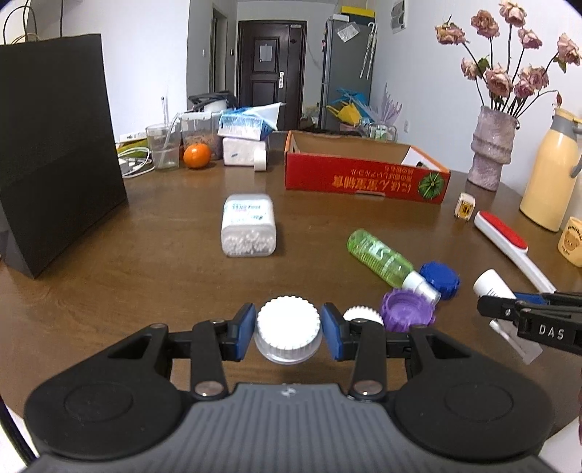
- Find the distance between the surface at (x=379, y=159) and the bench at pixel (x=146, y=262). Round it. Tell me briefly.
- 61 cm
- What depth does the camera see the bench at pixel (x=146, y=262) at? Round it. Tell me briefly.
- About 30 cm from the camera.
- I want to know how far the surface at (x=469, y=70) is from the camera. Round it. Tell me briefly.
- Close to 54 cm.
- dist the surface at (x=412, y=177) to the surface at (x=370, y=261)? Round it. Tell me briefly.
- That's roughly 26 cm.
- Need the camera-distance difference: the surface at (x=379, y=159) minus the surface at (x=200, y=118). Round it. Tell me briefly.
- By about 10 cm.
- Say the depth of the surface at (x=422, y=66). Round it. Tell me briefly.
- Roughly 145 cm from the viewpoint.
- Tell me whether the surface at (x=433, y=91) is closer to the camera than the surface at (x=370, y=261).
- nope
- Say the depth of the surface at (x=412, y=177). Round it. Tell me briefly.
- Approximately 47 cm.
